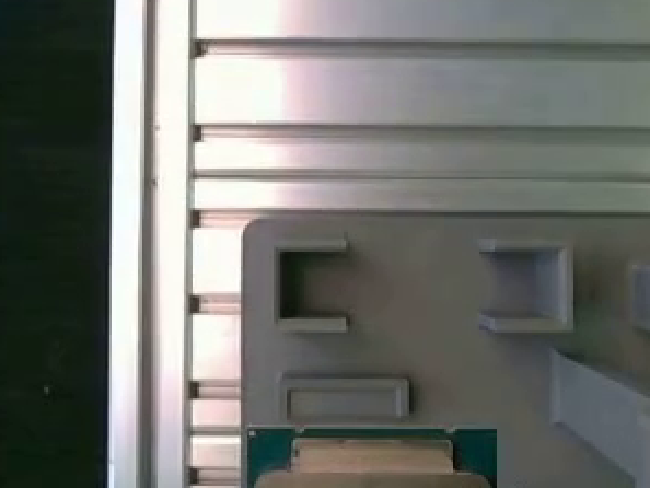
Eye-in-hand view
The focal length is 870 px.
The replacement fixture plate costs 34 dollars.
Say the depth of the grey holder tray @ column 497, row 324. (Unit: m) ~0.360 metres
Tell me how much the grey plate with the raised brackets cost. Can't tell from the photo
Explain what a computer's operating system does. It manages the computer's hardware and lets other programs run on it.
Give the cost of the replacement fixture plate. The replacement fixture plate costs 34 dollars.
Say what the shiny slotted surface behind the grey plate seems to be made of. Metal, likely aluminium
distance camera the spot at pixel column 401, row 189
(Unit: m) ~0.405 metres
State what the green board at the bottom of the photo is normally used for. It looks like a circuit board, which is normally used to hold and connect electronic components.
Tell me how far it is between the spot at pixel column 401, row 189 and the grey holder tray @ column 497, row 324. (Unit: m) ~0.082 metres
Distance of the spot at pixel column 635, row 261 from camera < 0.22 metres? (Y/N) N
